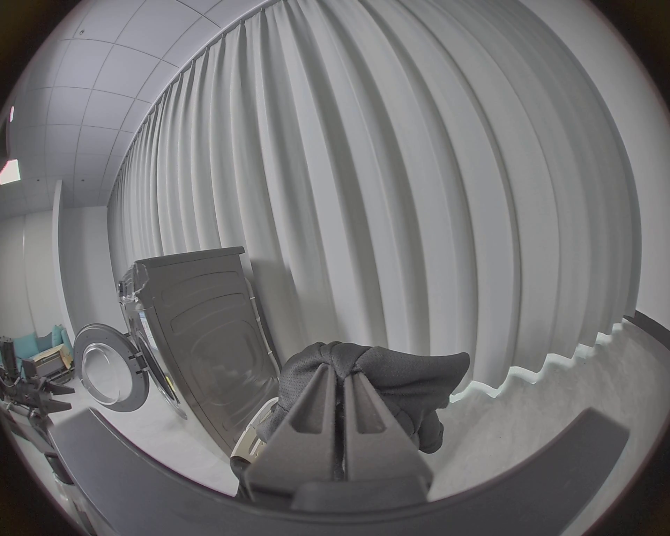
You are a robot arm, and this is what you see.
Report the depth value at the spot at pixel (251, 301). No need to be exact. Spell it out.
Six hundred ninety-two millimetres
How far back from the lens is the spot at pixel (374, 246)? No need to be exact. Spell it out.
Six hundred ninety-seven millimetres
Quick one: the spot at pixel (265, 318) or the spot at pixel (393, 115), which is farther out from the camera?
The spot at pixel (265, 318)
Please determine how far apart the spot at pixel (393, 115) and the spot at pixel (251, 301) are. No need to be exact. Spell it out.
Nine hundred thirty-three millimetres
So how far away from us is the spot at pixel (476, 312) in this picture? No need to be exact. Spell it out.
Five hundred ninety-three millimetres
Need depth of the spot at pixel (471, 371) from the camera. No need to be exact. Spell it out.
Six hundred twenty-nine millimetres
